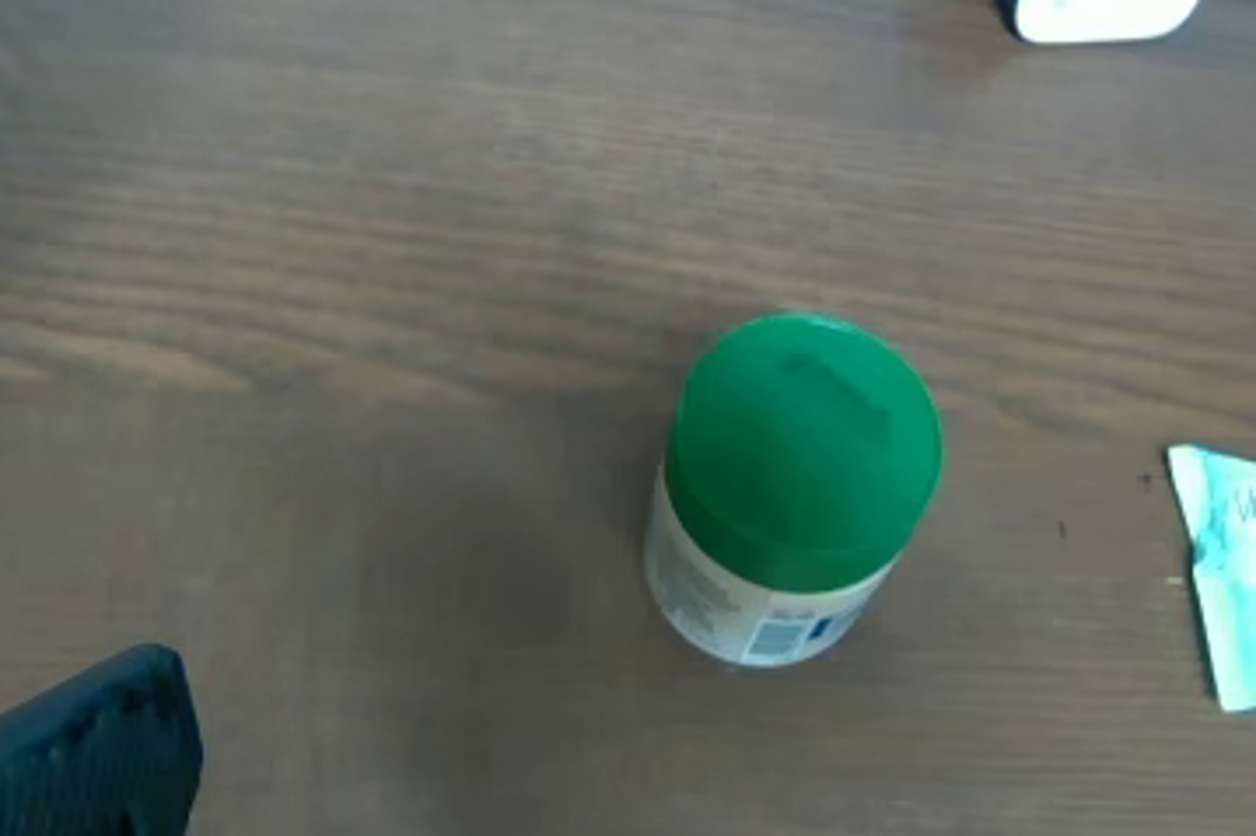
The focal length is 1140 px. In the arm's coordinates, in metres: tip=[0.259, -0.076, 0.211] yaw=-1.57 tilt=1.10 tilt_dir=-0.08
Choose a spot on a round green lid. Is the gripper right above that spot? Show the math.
Round green lid: pixel (806, 435)
Going straight down, the gripper lands: below the image
Error right in the image ≈ 0.041 m
Error up in the image ≈ 0.107 m
Image right, in the arm's axes = (cos(yaw), sin(yaw)) = (cos(-1.57), sin(-1.57)) = (0.001, -1.000)
Image up, in the arm's axes = (-sin(yaw), cos(yaw)) = (1.000, 0.001)
Move = error right × image right + error up × image up = 0.041 × (0.001, -1.000) + 0.107 × (1.000, 0.001) = (0.107, -0.041) m
Goal = tip + move = (0.259, -0.076) + (0.107, -0.041) = (0.366, -0.117) m
Length of the move = √(0.107² + (-0.041)²) = 0.115 m
Lined up (within 0.02 m)? 0.115 ≥ 0.02, so no
